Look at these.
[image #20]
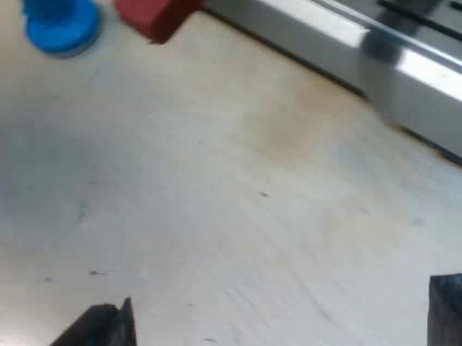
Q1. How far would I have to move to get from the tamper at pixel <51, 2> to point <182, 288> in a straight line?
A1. 20.3 centimeters

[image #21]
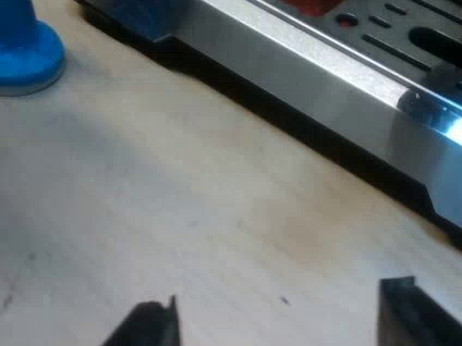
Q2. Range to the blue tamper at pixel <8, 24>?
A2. 33.3 centimeters

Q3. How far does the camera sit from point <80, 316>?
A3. 26.8 centimeters

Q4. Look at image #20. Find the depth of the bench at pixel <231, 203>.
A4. 37.8 centimeters

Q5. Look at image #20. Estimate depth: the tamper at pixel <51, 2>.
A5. 43.1 centimeters

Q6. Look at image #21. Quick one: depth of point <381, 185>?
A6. 33.2 centimeters

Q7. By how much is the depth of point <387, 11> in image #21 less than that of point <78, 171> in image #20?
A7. 7.5 centimeters

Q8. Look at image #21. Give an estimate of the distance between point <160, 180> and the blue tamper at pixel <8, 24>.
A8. 10.6 centimeters

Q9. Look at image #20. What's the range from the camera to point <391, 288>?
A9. 33.4 centimeters

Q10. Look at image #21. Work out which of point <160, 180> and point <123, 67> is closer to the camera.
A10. point <160, 180>

